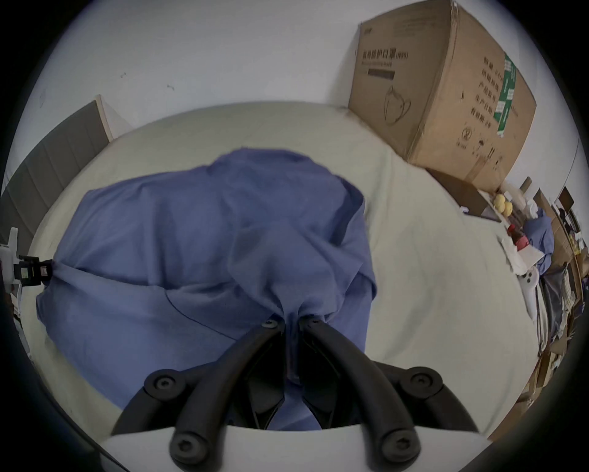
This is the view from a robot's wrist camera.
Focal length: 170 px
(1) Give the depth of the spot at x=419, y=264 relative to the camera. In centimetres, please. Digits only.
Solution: 17.2
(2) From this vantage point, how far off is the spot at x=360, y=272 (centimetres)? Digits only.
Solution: 14.1
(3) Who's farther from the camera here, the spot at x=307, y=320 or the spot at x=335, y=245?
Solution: spot at x=335, y=245
